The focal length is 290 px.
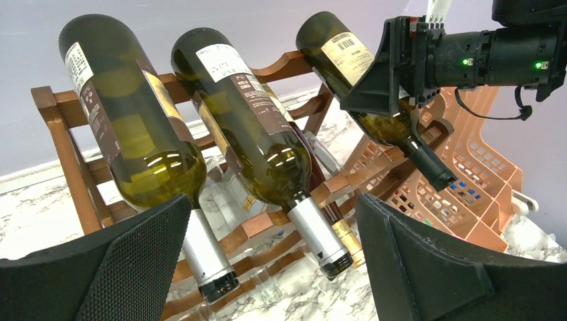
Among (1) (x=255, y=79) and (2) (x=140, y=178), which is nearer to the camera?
(2) (x=140, y=178)

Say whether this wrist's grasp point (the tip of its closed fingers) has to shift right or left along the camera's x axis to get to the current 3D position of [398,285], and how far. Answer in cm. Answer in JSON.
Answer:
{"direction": "right", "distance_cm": 4.5}

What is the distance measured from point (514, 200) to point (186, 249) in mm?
722

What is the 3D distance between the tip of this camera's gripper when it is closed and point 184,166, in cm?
11.8

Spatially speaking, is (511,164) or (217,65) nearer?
(217,65)

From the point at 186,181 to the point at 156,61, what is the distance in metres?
0.345

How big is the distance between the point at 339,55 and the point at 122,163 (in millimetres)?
292

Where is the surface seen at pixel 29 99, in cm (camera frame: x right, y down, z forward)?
(-37.8, -9.4, 42.2)

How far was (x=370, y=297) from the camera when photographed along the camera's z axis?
49.7 centimetres

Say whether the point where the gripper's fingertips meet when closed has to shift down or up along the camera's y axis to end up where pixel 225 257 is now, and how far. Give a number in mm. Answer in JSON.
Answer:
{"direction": "down", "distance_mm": 55}

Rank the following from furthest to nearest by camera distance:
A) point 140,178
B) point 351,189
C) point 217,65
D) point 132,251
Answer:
point 351,189
point 217,65
point 140,178
point 132,251

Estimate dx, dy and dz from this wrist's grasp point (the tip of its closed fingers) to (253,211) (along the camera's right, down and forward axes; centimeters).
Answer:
(-4.8, 6.0, 33.1)

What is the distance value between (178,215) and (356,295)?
44.5 cm

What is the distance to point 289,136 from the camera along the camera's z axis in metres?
0.271

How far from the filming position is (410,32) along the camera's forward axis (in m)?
0.288

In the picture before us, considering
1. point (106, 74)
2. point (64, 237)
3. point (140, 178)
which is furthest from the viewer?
point (64, 237)

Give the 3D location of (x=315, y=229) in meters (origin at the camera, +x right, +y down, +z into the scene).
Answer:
(0.026, 0.058, 0.255)

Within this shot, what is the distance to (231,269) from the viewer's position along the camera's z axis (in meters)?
0.221

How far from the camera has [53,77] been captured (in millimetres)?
418

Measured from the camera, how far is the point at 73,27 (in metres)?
0.268

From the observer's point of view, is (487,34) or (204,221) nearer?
(204,221)

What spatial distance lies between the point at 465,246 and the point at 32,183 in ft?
2.048

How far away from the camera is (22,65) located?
1.265ft

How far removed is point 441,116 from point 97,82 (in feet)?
1.439

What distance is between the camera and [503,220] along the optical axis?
2.056 feet

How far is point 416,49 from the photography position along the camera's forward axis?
0.289 m

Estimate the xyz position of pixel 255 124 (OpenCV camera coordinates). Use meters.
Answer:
(-0.028, -0.037, 0.266)
